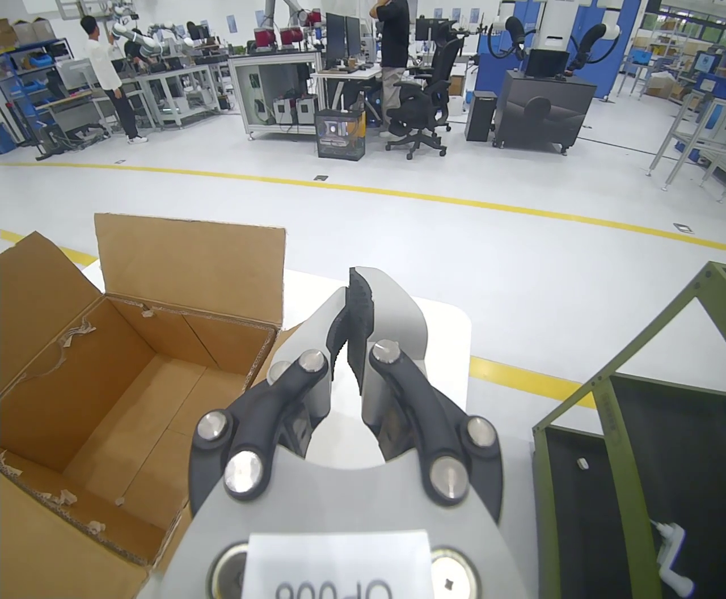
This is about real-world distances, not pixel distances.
point <98, 156> → point <153, 19> length: 3.58 meters
point <326, 142> → point <600, 126> length: 4.02 meters
point <504, 304> → point <282, 216> length: 1.59 meters
more remote of point <98, 156> and point <153, 19>: point <153, 19>
proximity winner point <282, 216> vs point <326, 142>: point <282, 216>
point <196, 131> depth estimate: 3.87 meters
